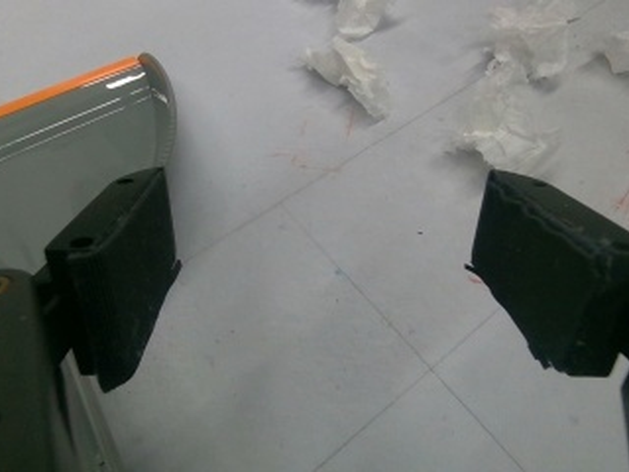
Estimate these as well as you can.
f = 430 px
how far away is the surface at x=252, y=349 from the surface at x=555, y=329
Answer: Close to 104 mm.
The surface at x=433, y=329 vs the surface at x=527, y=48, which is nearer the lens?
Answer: The surface at x=433, y=329 is closest.
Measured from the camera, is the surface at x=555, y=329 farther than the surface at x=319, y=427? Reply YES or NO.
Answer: NO
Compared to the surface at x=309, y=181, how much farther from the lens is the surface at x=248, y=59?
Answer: My estimate is 45 mm.
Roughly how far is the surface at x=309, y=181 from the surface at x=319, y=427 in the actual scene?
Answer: That's roughly 105 mm.
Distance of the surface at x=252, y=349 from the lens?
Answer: I'd estimate 157 mm.
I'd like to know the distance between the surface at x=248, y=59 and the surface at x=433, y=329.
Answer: That's roughly 179 mm.
